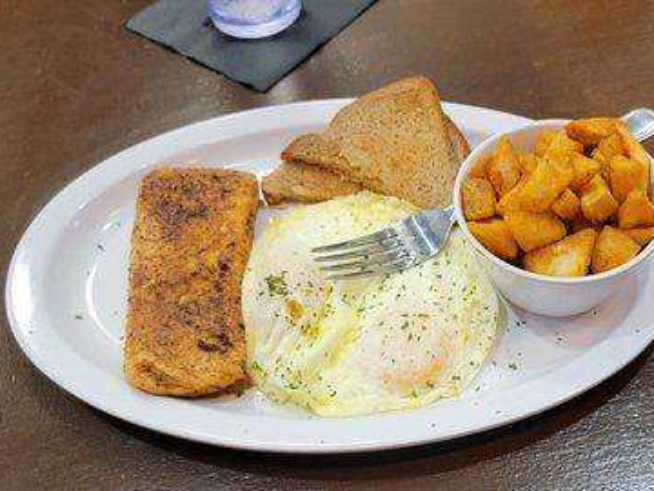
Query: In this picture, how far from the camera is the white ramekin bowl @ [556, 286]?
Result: Around 64.7 centimeters
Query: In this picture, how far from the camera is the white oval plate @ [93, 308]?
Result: Around 70.0 centimeters
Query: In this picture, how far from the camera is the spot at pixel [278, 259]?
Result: Around 69.5 centimeters
